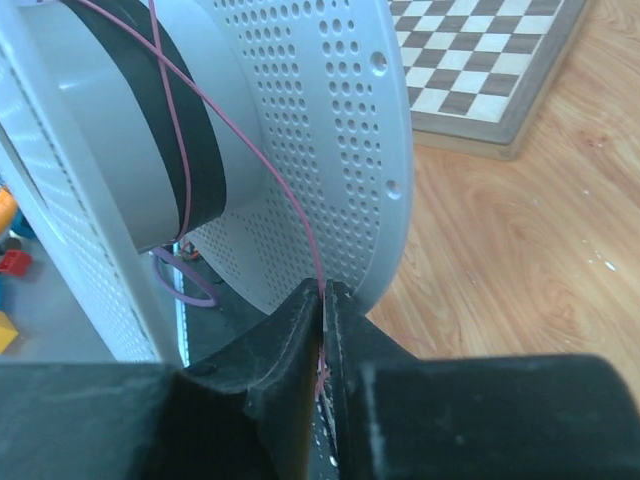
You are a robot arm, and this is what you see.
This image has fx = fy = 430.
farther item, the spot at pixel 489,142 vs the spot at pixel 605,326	The spot at pixel 489,142
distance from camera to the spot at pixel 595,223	13 in
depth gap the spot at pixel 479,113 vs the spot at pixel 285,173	10 in
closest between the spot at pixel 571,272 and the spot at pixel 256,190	The spot at pixel 256,190
